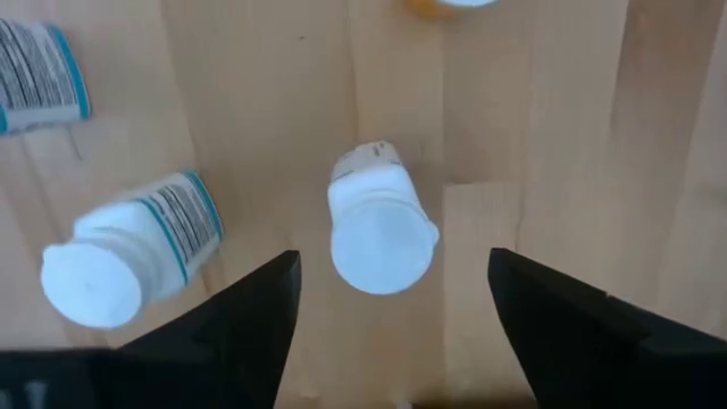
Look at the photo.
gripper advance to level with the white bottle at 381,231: 3 cm.
